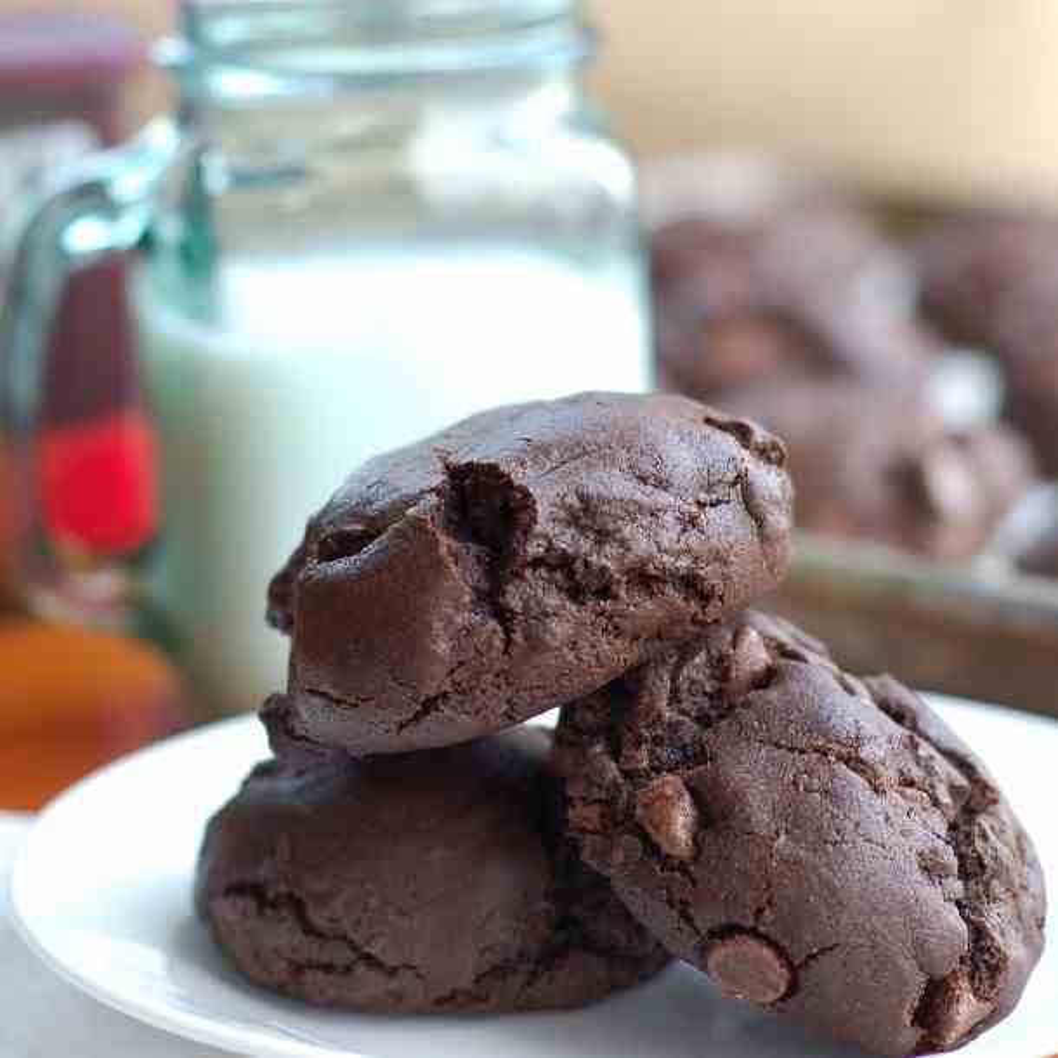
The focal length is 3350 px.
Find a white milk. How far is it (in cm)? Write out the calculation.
Position in the image: (342, 406)
Edges: (162, 548), (630, 271)
Apparent size = √((630 - 162)² + (548 - 271)²) = 544 px
True size ≈ 9.0 cm
Depth = focal length · true size / apparent size = 3350 · 9.0 / 544 = 55.4 cm
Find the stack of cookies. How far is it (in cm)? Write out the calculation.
Position in the image: (635, 762)
Edges: (274, 623), (1038, 907)
Apparent size = √((1038 - 274)² + (907 - 623)²) = 815 px
True size ≈ 9.4 cm
Depth = focal length · true size / apparent size = 3350 · 9.4 / 815 = 38.6 cm
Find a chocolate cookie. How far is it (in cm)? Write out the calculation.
Position in the image: (521, 566)
Edges: (266, 711), (781, 457)
Apparent size = √((781 - 266)² + (711 - 457)²) = 574 px
True size ≈ 6.6 cm
Depth = focal length · true size / apparent size = 3350 · 6.6 / 574 = 38.5 cm
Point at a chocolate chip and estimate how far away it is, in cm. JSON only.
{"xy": [750, 968], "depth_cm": 37.6}
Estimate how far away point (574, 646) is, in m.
0.379
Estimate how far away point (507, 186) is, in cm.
56.7
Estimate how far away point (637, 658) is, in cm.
38.5
